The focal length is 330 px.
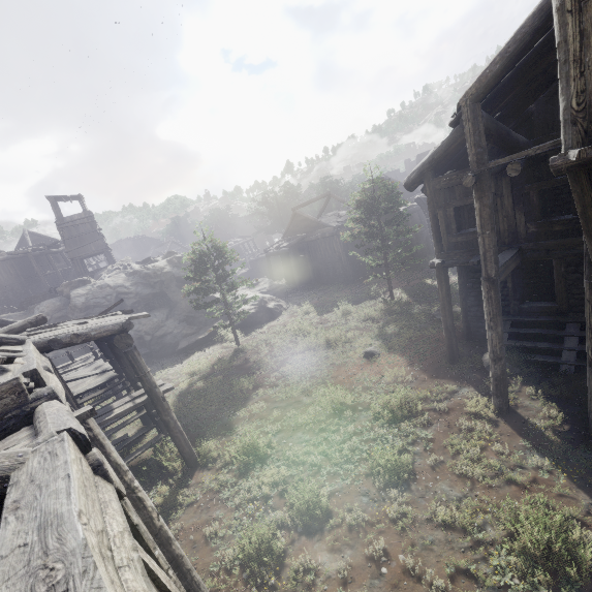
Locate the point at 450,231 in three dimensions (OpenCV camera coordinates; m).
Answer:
(5.52, -2.26, 12.02)

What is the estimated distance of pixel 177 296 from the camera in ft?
86.9

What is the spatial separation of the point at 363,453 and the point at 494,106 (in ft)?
35.6

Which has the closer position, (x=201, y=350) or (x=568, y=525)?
(x=568, y=525)

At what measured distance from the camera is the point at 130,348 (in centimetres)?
1019

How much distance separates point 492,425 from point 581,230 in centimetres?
606

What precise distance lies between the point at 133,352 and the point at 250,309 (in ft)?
51.3

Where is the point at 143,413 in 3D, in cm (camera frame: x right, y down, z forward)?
(-610, 471, 1287)

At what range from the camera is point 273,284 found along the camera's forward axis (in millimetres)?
33562

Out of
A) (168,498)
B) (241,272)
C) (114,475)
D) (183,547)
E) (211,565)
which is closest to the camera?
(114,475)

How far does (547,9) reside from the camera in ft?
22.2

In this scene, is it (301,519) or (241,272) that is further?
(241,272)

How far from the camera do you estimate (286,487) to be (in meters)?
9.38

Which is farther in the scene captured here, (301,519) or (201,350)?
(201,350)

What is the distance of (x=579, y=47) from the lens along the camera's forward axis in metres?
5.09

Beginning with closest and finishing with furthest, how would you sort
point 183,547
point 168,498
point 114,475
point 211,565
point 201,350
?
point 114,475
point 211,565
point 183,547
point 168,498
point 201,350

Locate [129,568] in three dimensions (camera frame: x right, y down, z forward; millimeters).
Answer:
(-944, 1548, 1794)

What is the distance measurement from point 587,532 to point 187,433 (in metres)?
12.4

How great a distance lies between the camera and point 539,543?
6.19 metres

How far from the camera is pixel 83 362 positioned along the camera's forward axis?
18.6 m

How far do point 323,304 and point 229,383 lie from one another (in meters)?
12.0

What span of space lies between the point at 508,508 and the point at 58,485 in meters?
8.34

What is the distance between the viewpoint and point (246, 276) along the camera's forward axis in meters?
45.9
